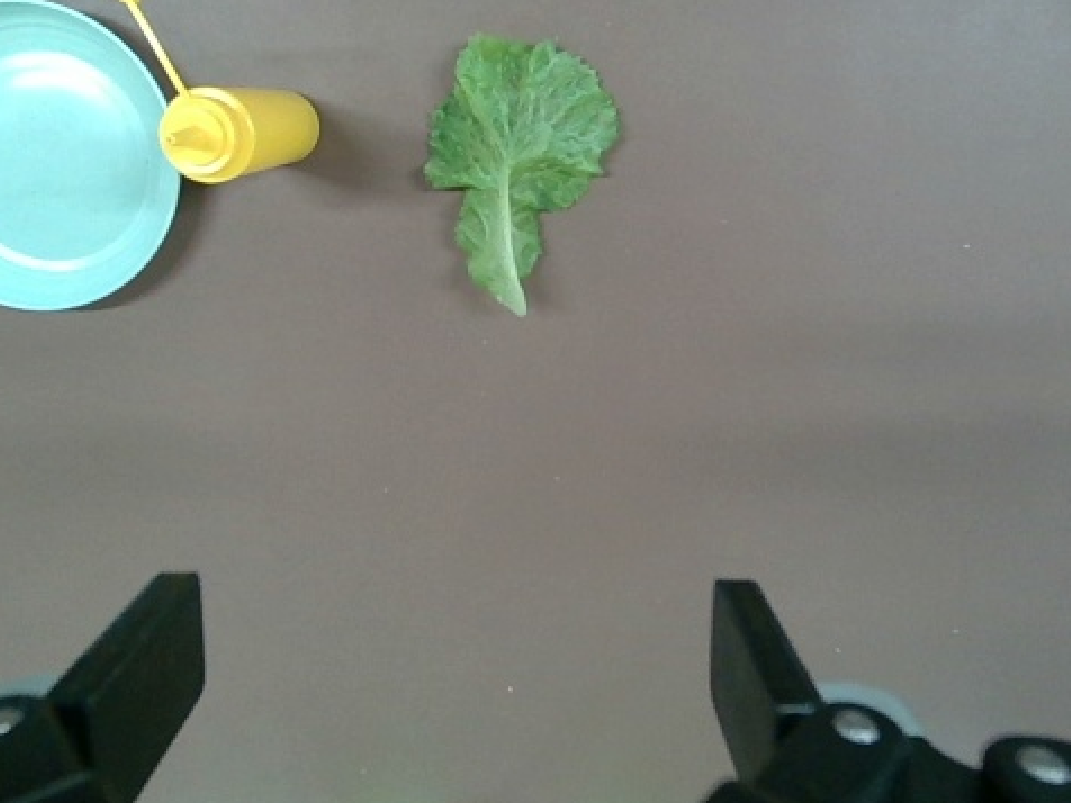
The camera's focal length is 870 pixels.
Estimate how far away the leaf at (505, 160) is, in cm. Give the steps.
Physical size ≈ 13.8 cm
Edge pixels: (460, 245), (563, 53)
Size in pixels = √((563 - 460)² + (245 - 53)²) = 218 px
Depth = focal length × physical size / size in pixels = 870 × 13.8 / 218 = 55.1 cm
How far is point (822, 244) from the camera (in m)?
0.572
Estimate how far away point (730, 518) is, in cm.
61.0
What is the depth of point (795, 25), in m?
0.546
